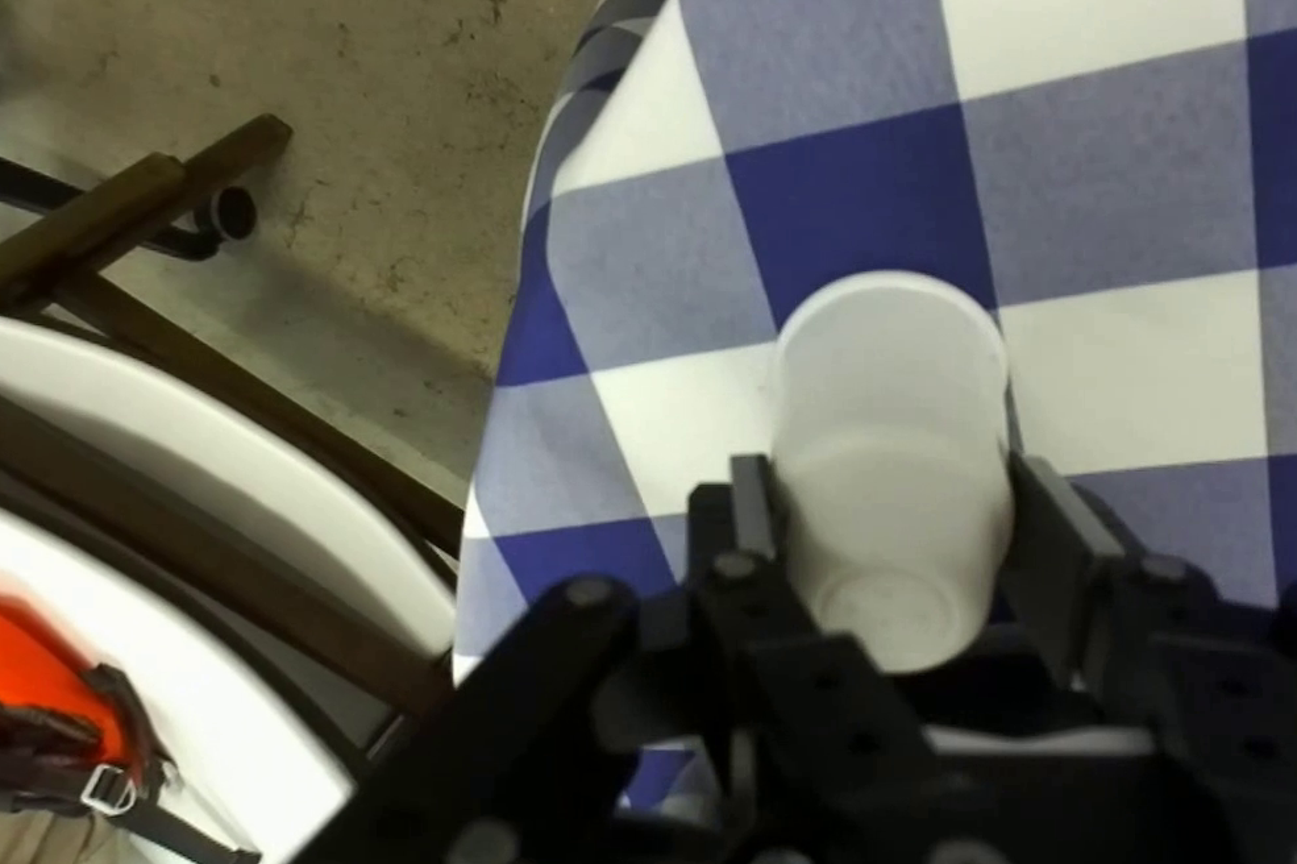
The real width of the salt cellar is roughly 0.038 m.
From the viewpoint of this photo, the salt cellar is 0.154 m away.
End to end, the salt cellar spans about 0.076 m.
